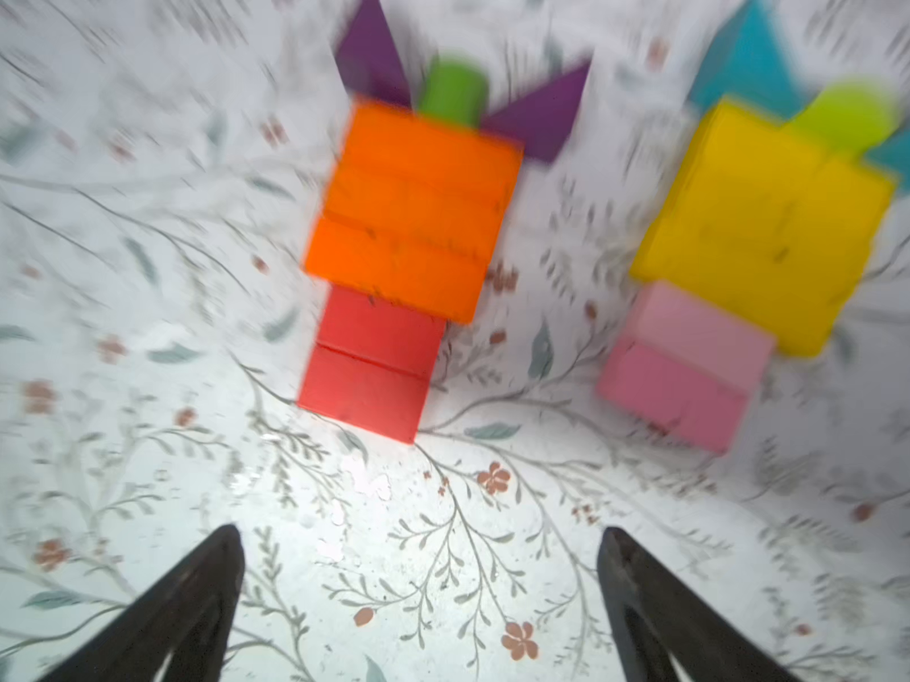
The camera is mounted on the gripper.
From the jaws, how far left or right is the lime cylinder at (x=848, y=115) in cm? 18.9 to the right
From the jaws, how far left or right is the green cylinder at (x=454, y=88) in cm? 1.5 to the right
Where does the green cylinder at (x=454, y=88) lie vertically with respect to the gripper's line of approach, according to the wrist camera in cm? 10.5 up
Looking at the wrist camera feed, what's the up/down separation between the lime cylinder at (x=848, y=115) and the gripper's pointing line in cm? 9.3 up
